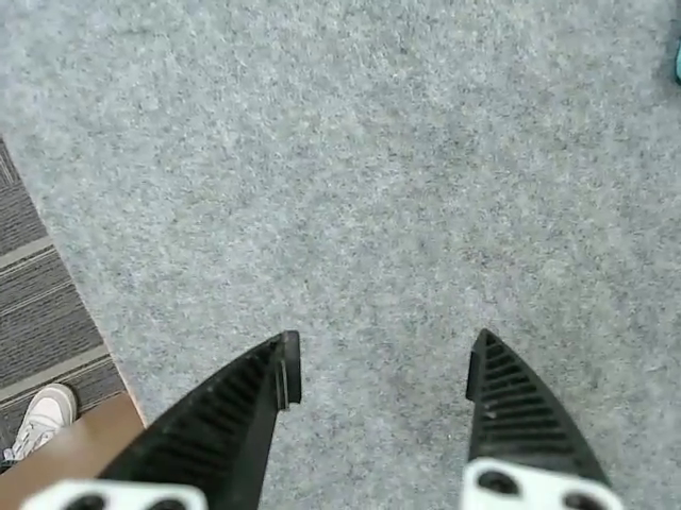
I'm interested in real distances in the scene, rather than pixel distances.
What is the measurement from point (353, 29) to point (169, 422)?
0.169 m

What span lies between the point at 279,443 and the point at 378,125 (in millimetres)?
146

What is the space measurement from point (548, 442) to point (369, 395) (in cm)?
13.7

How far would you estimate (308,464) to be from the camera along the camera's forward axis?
8.61 inches

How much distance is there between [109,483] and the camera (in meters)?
0.074

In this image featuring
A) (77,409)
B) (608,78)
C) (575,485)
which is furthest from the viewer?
(77,409)

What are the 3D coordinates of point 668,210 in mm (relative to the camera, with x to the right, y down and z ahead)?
(141, -17, 201)

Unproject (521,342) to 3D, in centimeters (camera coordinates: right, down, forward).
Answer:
(8.3, 4.0, 21.0)

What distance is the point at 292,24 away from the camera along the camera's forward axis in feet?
0.656

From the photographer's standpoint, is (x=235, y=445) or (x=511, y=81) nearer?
(x=235, y=445)

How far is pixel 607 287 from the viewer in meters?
0.205

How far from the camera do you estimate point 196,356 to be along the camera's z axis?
0.214m

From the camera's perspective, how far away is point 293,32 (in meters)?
0.200

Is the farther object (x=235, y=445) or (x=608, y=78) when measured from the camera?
(x=608, y=78)

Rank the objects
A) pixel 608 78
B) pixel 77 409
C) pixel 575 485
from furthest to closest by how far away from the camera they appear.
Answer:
pixel 77 409
pixel 608 78
pixel 575 485

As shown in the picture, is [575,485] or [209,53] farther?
[209,53]

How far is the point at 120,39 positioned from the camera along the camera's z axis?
20.1 cm

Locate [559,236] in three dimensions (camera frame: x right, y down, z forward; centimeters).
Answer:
(9.7, -0.6, 20.4)

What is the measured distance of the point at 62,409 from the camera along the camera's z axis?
35.85 inches

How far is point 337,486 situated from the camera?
21.9 centimetres

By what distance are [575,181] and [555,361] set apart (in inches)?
3.04

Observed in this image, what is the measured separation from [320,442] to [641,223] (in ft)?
0.544
